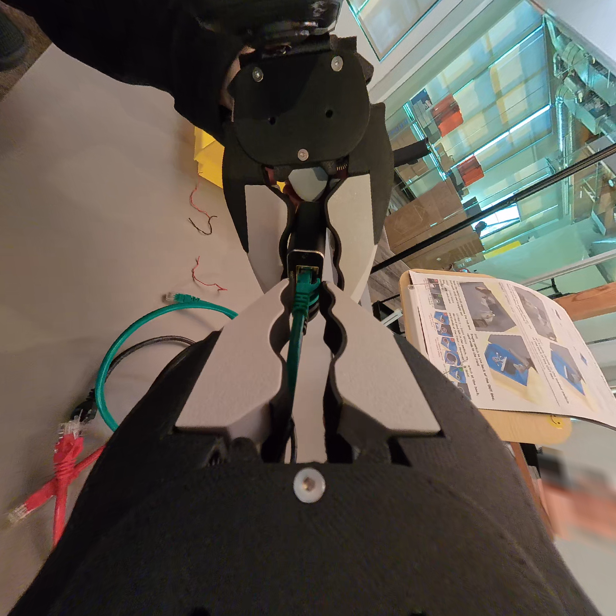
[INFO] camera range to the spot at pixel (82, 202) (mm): 299
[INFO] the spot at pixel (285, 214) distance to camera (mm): 158
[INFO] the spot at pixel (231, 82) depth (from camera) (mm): 138
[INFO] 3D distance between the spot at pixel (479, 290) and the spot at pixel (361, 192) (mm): 517
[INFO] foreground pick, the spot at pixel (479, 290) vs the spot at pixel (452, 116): spot at pixel (479, 290)
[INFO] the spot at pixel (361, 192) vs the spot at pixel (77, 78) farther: spot at pixel (77, 78)
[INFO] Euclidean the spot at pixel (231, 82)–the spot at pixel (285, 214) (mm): 72
